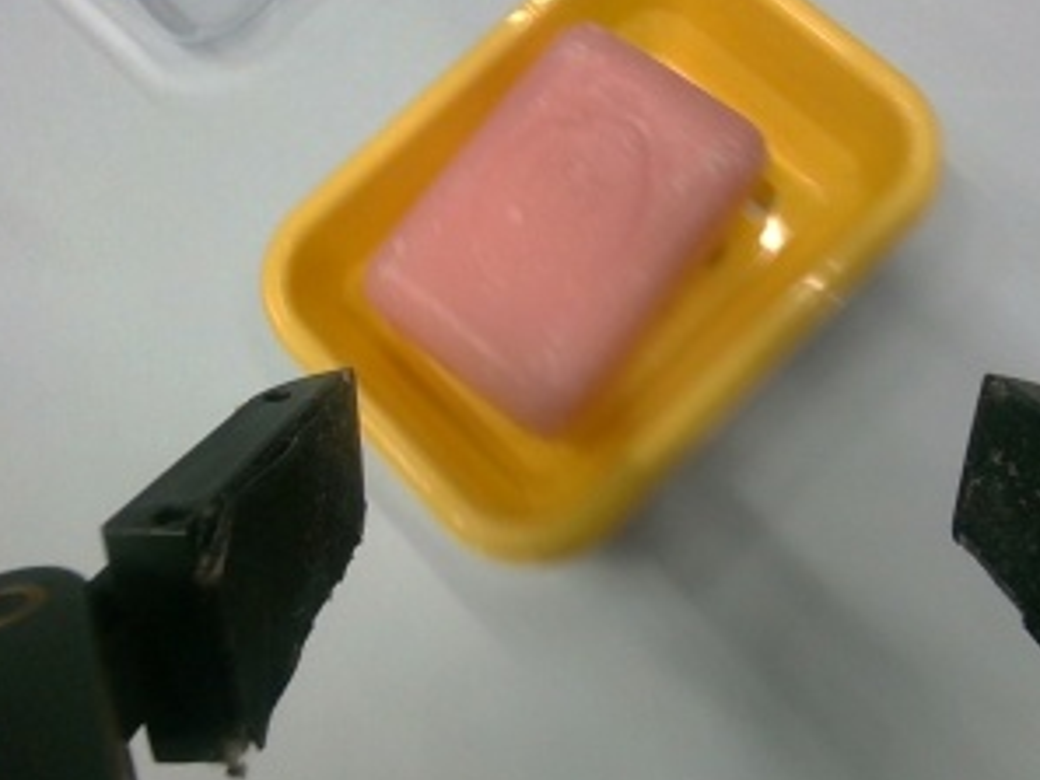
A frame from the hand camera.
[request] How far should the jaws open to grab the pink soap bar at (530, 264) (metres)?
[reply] It's about 0.051 metres across.
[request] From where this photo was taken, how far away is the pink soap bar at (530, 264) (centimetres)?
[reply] It's 14.6 centimetres away.
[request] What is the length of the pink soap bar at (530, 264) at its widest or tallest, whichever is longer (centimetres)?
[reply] I'd guess 7.5 centimetres.
